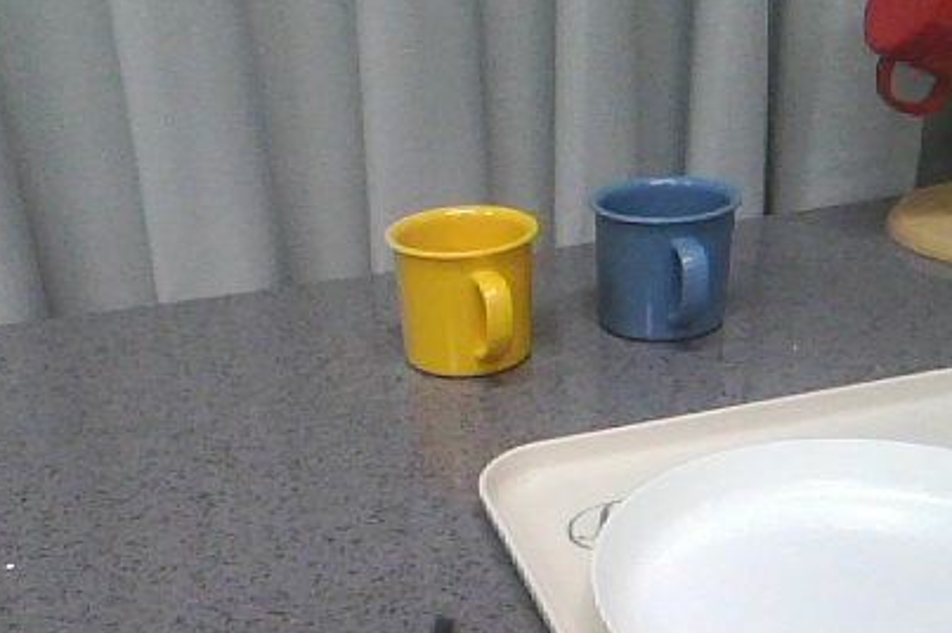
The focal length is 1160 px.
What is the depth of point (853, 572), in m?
0.417
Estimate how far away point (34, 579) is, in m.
0.457
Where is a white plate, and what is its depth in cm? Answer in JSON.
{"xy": [908, 627], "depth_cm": 38.8}
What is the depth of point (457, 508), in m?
0.483
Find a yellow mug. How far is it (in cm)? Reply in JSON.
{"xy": [461, 256], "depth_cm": 56.0}
